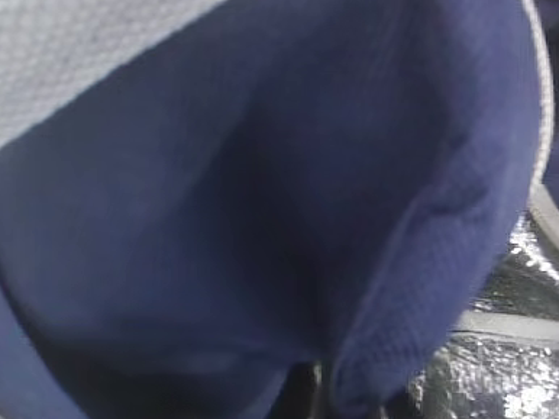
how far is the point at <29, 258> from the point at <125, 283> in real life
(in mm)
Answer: Somewhere around 16 mm.
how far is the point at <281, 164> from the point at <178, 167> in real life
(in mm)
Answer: Somewhere around 18 mm.
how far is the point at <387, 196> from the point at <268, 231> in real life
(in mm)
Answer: Somewhere around 24 mm.
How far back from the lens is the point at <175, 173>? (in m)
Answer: I'd say 0.125 m.
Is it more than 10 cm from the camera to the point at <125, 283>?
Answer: Yep
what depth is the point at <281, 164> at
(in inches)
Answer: Estimated at 5.0 in.
